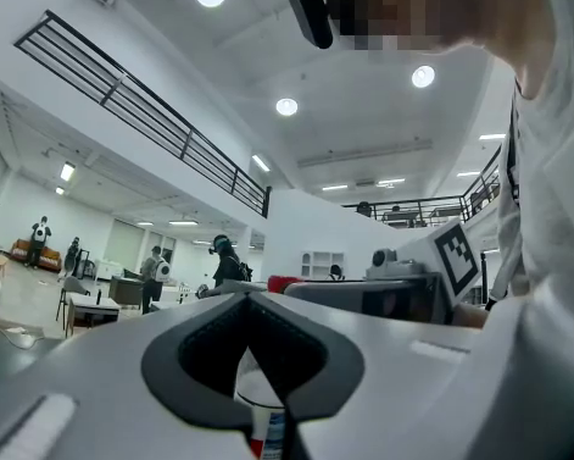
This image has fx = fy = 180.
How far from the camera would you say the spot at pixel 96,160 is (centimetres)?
Maybe 187.0 centimetres.
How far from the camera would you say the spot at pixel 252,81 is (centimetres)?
Maybe 385.5 centimetres.
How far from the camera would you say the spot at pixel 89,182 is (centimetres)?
Maybe 267.9 centimetres.
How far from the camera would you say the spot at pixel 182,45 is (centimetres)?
Maybe 210.1 centimetres.
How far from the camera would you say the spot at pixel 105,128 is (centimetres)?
Maybe 133.9 centimetres.
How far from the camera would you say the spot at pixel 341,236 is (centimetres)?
Maybe 455.2 centimetres.
